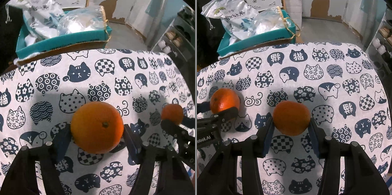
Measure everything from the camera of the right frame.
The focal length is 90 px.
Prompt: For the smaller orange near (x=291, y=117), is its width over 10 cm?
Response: Nope.

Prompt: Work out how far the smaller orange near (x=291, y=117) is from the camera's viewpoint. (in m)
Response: ~0.094 m.

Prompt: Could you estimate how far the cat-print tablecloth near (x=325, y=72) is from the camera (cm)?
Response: ~18.2 cm.

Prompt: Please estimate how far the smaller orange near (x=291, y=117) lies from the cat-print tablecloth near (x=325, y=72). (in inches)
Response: ~5.3 in.

